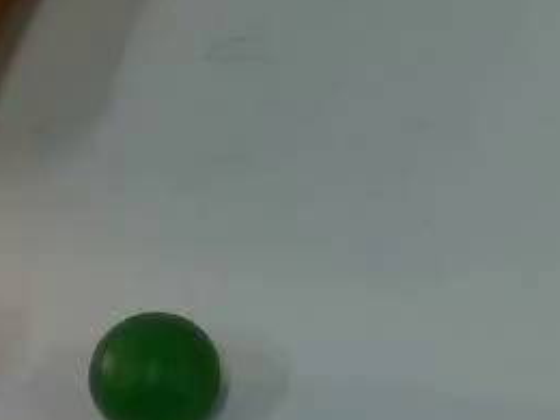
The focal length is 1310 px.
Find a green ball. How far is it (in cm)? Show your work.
Pixel: (156, 365)
Opposite edges: (89, 375), (220, 375)
Apparent span = 220 - 89 = 131 px
Actual span: about 4.4 cm
Distance = focal length * actual span / apparent span = 1310 * 4.4 / 131 = 44.0 cm
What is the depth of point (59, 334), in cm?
49.9
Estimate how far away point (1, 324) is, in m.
0.504
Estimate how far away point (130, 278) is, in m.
0.516
